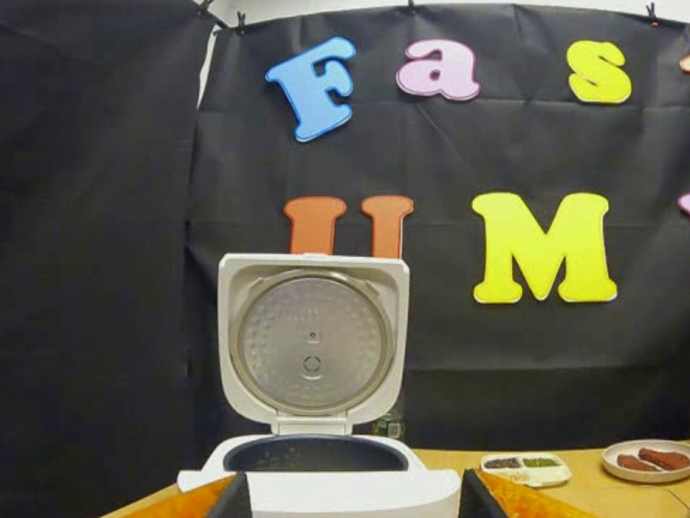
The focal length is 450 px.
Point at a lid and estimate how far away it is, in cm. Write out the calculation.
Position in the image: (309, 305)
Endpoints: (219, 343), (404, 343)
Size in pixels = 404 - 219 = 185 px
Actual size ≈ 23.5 cm
Distance from the camera = focal length × actual size / size in pixels = 450 × 23.5 / 185 = 57.2 cm
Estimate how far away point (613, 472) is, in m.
0.65
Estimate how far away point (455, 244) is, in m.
1.05
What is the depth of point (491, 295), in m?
1.02
